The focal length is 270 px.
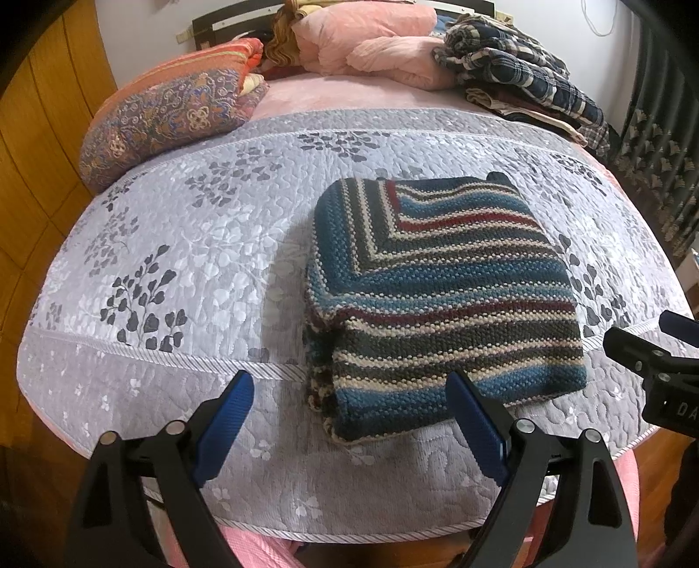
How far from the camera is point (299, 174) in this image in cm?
40.0

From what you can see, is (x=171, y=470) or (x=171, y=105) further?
(x=171, y=105)

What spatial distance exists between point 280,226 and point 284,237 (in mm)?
24

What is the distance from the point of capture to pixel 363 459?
0.622 feet

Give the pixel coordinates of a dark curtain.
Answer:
(655,175)

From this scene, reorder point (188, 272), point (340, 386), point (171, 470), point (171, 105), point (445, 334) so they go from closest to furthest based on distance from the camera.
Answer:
point (171, 470)
point (340, 386)
point (445, 334)
point (188, 272)
point (171, 105)

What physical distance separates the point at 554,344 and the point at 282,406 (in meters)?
0.25

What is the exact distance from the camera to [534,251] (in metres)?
0.20

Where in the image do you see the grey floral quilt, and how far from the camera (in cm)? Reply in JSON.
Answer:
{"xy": [184, 271], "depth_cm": 30.7}

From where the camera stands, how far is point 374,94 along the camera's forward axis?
642 millimetres

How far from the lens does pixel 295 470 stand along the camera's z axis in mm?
186

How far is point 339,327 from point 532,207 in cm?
38.2

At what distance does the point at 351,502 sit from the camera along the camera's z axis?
0.554 ft

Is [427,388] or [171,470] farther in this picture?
[427,388]

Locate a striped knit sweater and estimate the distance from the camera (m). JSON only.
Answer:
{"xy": [441, 297], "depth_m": 0.206}

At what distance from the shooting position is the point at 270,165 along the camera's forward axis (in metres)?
0.42

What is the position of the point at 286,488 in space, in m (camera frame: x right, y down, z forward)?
(-0.051, 0.159, 0.176)

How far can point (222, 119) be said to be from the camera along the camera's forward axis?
18.97 inches

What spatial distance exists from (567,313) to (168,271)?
0.46 meters

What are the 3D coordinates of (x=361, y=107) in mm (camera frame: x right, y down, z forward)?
(35, -490, 570)
